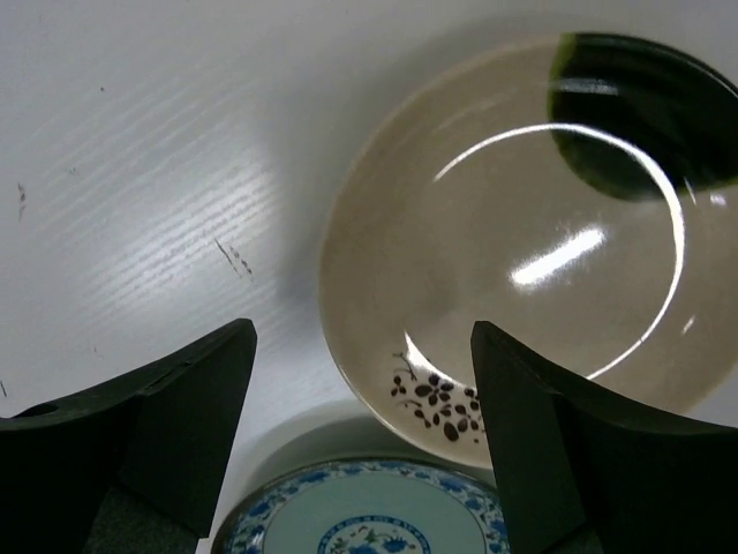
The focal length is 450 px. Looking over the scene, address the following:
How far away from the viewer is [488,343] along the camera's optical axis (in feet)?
0.41

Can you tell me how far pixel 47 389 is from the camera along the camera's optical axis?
18.2 cm

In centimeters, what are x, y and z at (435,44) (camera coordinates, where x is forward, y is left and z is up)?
(13.5, -1.7, 6.9)

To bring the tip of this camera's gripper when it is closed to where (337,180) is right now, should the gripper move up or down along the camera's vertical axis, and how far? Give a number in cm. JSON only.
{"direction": "up", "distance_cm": 5.0}

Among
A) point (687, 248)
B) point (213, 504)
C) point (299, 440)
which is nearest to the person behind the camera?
point (213, 504)

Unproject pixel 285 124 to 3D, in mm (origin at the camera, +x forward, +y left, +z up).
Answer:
(144, 30, 48)

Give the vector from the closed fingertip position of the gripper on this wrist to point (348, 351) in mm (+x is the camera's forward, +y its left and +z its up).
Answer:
(12, 5, -8)

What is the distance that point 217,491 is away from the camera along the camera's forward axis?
11.6 cm

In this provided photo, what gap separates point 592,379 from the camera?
0.575ft

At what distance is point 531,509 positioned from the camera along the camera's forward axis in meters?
0.09

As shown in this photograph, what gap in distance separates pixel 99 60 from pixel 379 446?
17.1 centimetres

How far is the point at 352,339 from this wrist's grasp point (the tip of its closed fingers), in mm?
15

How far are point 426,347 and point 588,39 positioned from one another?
0.11 metres

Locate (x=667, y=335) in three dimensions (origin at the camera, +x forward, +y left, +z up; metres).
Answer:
(0.167, -0.107, -0.023)

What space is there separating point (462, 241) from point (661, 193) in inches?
2.64

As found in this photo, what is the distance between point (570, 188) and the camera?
0.15 m

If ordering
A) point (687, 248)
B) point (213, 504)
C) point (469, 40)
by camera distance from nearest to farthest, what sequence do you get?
point (213, 504), point (469, 40), point (687, 248)

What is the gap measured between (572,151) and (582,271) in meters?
0.04

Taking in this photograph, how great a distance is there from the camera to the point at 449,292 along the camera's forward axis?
162 mm

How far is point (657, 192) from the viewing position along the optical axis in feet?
0.49

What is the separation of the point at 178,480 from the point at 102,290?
10.1cm

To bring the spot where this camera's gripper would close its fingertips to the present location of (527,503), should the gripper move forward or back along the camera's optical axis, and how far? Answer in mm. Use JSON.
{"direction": "back", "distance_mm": 56}

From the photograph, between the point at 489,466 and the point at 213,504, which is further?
the point at 489,466

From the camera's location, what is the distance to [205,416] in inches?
4.25

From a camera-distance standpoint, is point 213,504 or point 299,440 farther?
point 299,440

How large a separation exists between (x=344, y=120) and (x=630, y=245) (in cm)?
10.6

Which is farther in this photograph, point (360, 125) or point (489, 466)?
point (489, 466)
